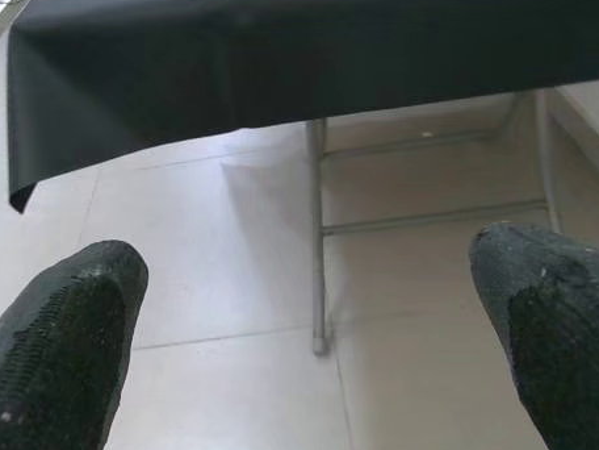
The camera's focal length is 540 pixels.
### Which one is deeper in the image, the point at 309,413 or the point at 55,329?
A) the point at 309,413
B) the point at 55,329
A) the point at 309,413

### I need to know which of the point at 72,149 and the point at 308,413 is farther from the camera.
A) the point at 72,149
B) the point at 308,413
B) the point at 308,413

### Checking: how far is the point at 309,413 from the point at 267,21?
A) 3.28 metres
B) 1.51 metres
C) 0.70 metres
C) 0.70 metres

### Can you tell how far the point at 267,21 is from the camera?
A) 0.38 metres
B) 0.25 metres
A) 0.38 metres

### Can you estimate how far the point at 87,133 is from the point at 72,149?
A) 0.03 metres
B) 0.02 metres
B) 0.02 metres

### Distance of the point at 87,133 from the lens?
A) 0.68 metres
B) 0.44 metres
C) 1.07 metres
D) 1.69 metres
B) 0.44 metres

